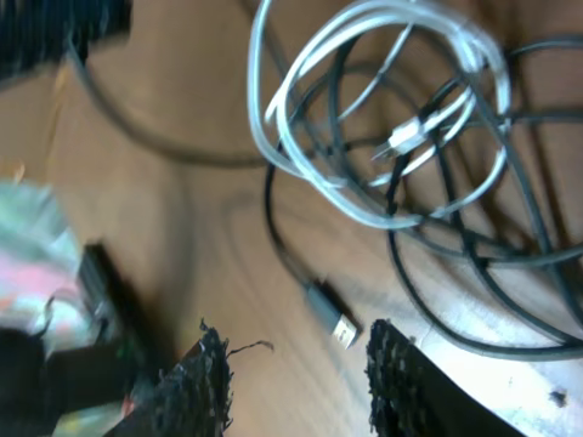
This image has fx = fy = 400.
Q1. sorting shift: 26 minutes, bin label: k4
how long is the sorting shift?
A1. the sorting shift is 26 minutes.

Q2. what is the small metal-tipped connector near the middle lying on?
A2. on the brown surface

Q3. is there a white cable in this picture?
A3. yes, there's a white cable looped up among the darker ones.

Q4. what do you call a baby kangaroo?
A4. a joey

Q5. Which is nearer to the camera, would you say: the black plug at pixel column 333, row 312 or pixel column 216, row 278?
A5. the black plug at pixel column 333, row 312

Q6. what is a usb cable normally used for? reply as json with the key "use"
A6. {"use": "charging devices or transferring data"}

